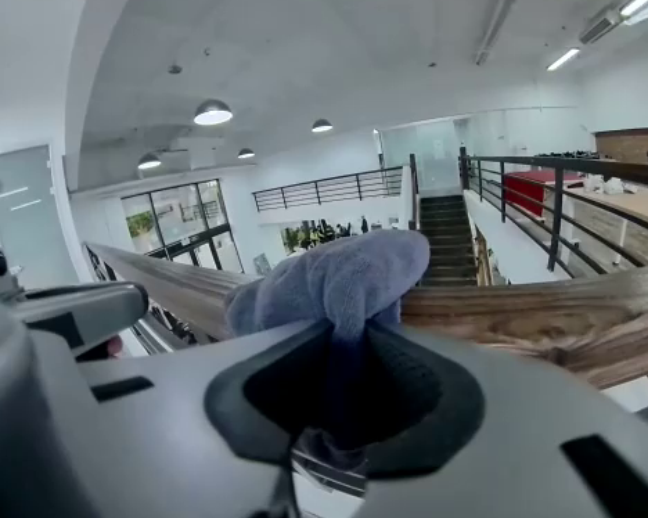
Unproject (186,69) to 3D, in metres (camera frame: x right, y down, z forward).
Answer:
(-2.663, -3.250, 2.492)

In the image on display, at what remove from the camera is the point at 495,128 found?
4.299 metres

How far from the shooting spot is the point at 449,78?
11.797ft

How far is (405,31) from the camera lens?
7.570ft

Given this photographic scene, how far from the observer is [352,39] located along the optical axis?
8.545ft

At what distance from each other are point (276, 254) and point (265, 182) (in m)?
3.497

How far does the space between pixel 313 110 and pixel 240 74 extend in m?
2.952

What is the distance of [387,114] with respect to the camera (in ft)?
16.042

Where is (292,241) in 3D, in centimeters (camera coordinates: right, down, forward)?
(-164.4, -88.4, 1096.2)

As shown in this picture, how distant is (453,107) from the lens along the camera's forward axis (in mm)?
4022

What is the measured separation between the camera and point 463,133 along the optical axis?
533.8cm

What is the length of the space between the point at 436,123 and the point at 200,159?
25.148 feet

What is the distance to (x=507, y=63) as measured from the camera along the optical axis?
2.617 metres

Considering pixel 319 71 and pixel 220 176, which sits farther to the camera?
pixel 220 176

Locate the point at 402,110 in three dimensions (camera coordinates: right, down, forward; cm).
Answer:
(218.4, -414.3, 465.7)

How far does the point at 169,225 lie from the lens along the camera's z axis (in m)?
6.071

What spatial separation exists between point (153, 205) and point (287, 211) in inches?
186.33

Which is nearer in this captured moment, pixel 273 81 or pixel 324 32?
pixel 324 32

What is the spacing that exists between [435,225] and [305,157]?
493.5 centimetres

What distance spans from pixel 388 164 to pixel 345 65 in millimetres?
4025

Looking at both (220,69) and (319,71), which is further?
(319,71)

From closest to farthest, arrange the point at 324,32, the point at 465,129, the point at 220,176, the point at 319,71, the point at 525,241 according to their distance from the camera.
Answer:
the point at 525,241 < the point at 324,32 < the point at 319,71 < the point at 465,129 < the point at 220,176

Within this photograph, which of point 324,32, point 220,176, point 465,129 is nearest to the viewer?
point 324,32
